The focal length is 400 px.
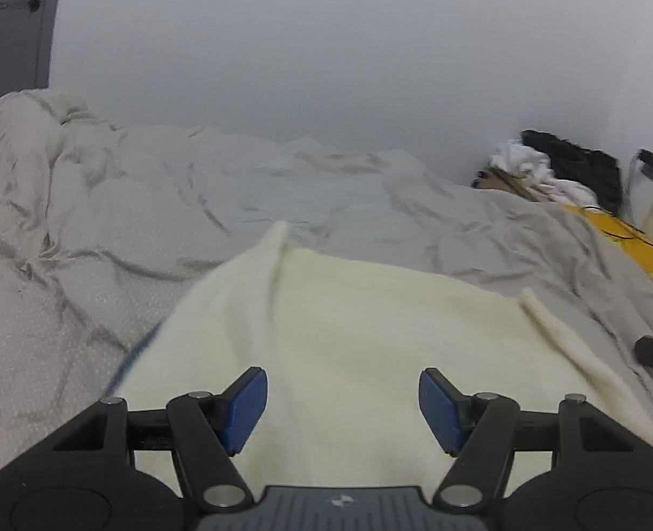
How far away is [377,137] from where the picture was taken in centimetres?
124.1

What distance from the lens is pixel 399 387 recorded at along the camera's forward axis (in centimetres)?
31.2

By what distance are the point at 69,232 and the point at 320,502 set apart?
1.546 ft

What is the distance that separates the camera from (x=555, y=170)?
1129 mm

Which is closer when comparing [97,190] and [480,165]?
[97,190]

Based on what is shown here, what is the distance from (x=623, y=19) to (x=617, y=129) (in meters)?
0.45

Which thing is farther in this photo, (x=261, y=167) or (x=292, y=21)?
(x=292, y=21)

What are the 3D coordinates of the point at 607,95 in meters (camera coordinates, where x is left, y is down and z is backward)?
(-1.025, -0.645, -1.093)

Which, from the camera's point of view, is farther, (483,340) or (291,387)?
(483,340)

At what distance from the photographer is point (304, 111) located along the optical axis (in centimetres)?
120.1

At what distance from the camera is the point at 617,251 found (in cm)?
62.5

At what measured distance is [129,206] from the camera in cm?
50.5

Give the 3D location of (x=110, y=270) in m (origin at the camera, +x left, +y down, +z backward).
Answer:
(0.221, 0.003, -0.362)

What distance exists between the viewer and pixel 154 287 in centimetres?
38.5

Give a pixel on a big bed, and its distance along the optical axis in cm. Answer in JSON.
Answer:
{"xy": [77, 246], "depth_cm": 37.7}

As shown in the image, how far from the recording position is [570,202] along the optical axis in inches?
40.09

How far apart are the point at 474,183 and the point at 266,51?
2.713 feet

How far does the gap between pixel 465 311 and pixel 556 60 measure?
1.16m
